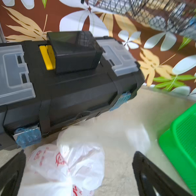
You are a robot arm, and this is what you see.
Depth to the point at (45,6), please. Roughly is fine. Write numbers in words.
Thirty-two centimetres

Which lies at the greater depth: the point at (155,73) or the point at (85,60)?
The point at (155,73)

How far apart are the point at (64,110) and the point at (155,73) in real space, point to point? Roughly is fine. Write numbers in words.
Fifty-one centimetres

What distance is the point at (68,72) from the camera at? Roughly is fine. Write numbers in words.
Twenty-three centimetres

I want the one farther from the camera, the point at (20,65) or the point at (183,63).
The point at (183,63)

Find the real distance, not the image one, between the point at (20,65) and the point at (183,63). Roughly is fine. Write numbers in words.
Sixty-one centimetres

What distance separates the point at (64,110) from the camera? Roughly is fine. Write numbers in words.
Twenty-one centimetres

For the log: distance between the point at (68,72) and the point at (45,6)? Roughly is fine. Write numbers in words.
Twenty-six centimetres

